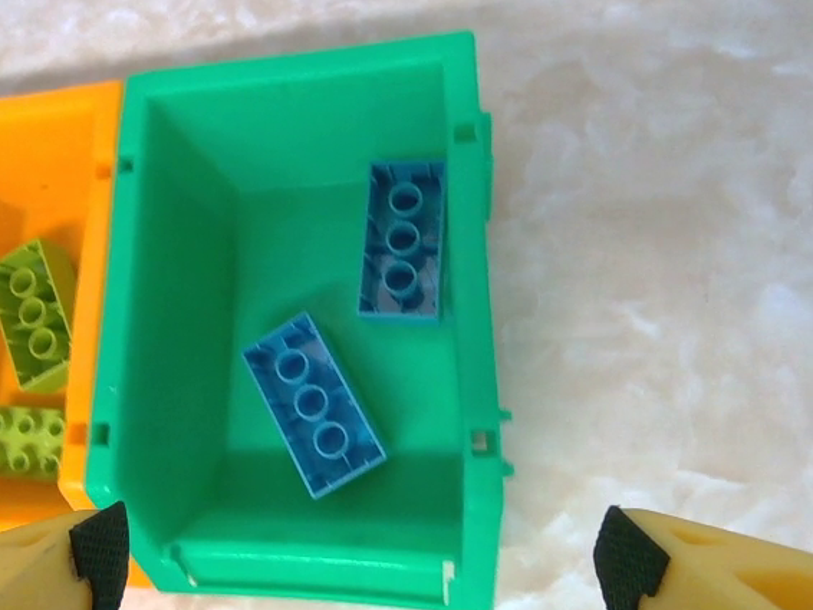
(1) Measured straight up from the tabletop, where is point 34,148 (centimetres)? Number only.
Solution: 5.8
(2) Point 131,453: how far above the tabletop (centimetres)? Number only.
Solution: 7.3
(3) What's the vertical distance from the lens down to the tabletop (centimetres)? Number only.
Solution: 23.4
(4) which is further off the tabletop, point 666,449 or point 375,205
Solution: point 375,205
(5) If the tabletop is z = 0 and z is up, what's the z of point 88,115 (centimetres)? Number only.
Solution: 7.4
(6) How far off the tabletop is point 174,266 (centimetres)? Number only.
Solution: 5.4
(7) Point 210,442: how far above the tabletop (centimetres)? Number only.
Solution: 1.8
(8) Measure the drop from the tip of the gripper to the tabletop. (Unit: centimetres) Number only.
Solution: 13.7
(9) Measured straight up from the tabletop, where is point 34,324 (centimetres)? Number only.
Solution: 2.5
